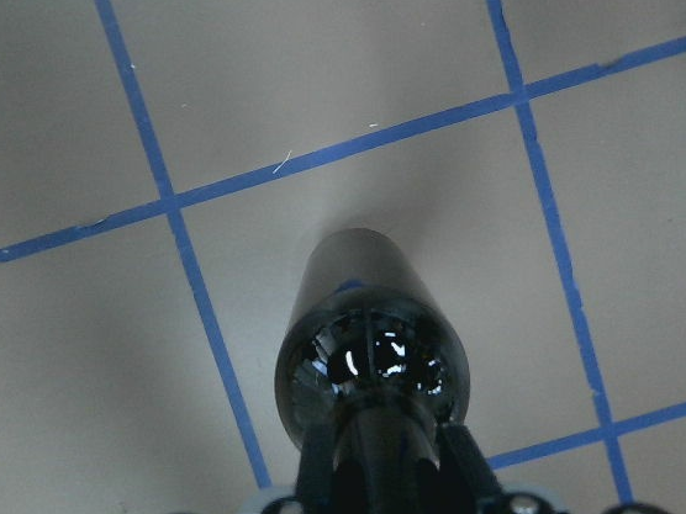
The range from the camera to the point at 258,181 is 377 millimetres.
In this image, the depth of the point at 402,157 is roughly 373 millimetres.
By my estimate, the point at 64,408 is 400 millimetres from the camera.
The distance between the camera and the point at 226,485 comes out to 405 millimetres.
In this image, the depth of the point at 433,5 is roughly 360 millimetres.
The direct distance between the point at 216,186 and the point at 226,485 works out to 209 millimetres.
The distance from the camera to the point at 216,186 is 378 millimetres.
